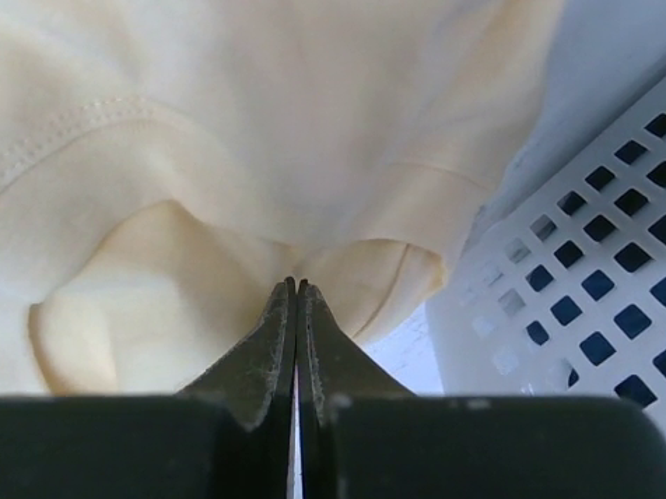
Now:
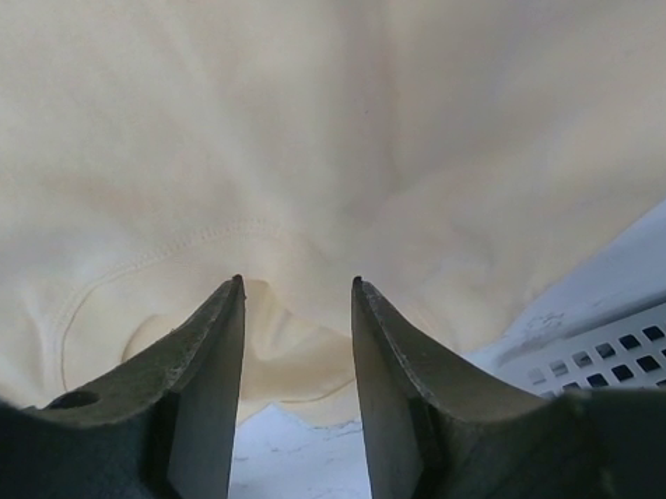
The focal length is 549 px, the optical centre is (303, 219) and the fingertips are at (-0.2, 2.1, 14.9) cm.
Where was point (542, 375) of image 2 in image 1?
[498, 268]
